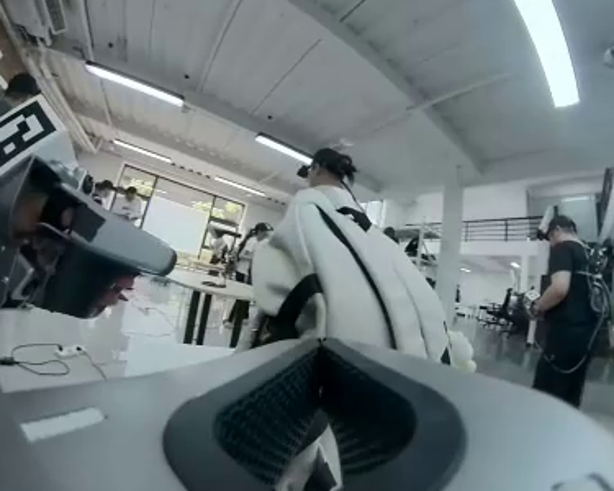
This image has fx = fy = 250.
What's the depth to the backpack at column 352, row 279?

Around 0.28 m

The spot at column 179, row 103 is further than the spot at column 457, row 347 by how much?

Around 2.09 m

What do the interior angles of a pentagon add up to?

540 degrees

what is distance of the spot at column 444, row 107 to the camera

Around 2.07 m

Out of the spot at column 307, row 223 and the spot at column 131, row 66, which is closer in?

The spot at column 307, row 223

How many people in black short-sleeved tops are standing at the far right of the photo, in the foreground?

There is one person in a black top standing at the far right.

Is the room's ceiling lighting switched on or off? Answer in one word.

On

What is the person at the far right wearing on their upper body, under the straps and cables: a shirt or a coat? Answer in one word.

Shirt

